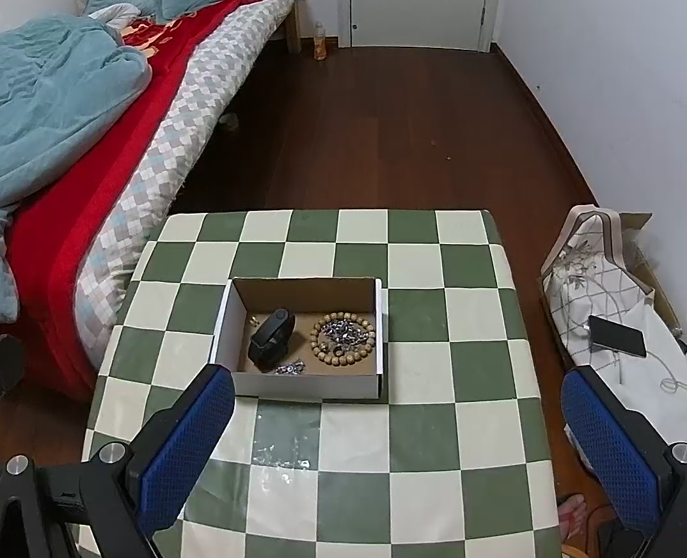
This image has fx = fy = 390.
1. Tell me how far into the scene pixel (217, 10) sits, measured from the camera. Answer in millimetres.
About 1260 millimetres from the camera.
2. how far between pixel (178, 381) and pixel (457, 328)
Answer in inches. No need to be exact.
Just about 14 inches.
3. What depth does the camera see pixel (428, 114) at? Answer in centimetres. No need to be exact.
Its depth is about 153 centimetres.
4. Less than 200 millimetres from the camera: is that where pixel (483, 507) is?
No.
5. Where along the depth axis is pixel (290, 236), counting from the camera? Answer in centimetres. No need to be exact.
It's about 57 centimetres away.
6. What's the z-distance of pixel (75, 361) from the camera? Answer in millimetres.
That's 535 millimetres.
